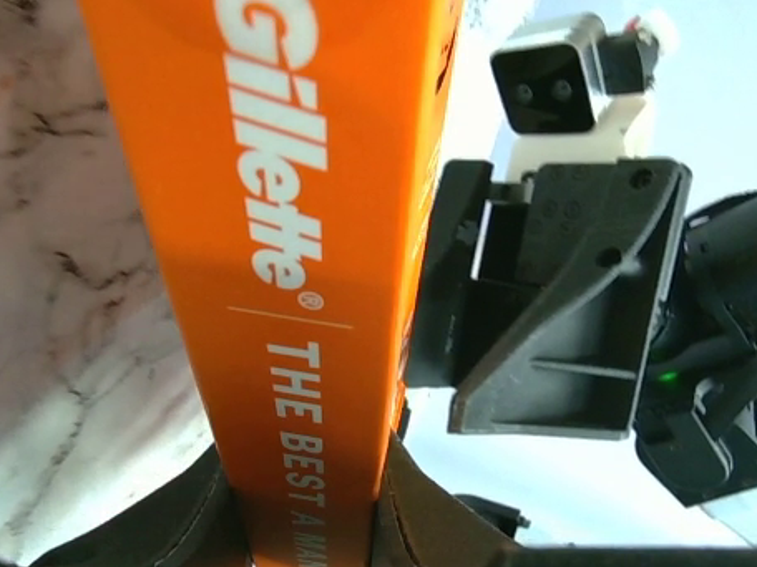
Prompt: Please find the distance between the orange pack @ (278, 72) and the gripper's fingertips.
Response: Straight-line range from the fingertips to the orange pack @ (278, 72): 10.7 cm.

